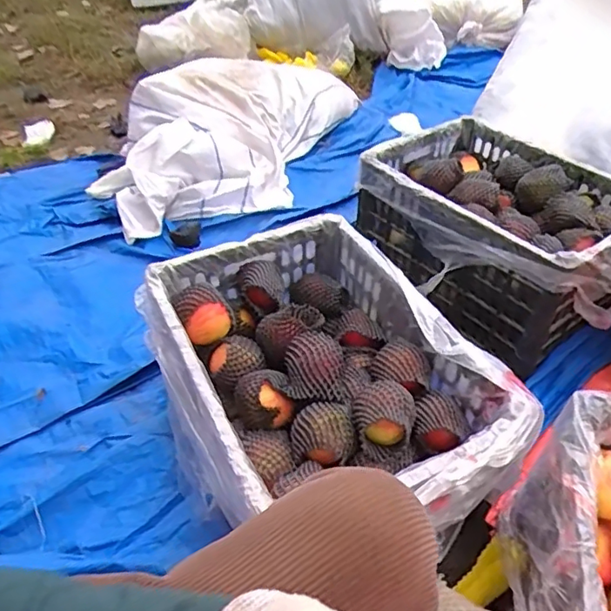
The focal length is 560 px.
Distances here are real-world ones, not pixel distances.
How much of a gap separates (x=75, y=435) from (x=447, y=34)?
7.162ft

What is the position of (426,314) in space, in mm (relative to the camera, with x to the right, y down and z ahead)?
(169, 13, 784)

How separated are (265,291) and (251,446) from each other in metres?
0.261

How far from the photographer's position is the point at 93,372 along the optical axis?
110.9 centimetres

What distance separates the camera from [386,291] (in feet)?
2.876

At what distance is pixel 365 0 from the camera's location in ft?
6.792

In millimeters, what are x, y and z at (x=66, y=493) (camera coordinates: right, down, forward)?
(-364, 286, 849)

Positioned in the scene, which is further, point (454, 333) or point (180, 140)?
point (180, 140)

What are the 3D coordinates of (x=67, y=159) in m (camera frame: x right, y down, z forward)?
(-0.818, -0.501, 1.915)

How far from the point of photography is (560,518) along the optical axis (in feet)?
1.913

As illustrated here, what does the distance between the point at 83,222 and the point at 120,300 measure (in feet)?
1.193

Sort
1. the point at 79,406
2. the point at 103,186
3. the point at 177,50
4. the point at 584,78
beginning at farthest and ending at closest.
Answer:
the point at 177,50 > the point at 103,186 > the point at 584,78 > the point at 79,406

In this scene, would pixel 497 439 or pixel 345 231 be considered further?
pixel 345 231

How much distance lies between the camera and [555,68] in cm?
140.6

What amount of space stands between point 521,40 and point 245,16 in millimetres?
1041

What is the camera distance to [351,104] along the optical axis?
1784 mm

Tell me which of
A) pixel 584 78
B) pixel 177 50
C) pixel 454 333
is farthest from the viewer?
pixel 177 50

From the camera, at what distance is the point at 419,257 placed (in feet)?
3.764

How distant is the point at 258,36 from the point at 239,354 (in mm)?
1703

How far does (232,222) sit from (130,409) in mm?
620

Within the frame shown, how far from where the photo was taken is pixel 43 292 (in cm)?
135.3

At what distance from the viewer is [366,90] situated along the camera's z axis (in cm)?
222.5

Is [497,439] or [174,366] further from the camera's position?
[174,366]
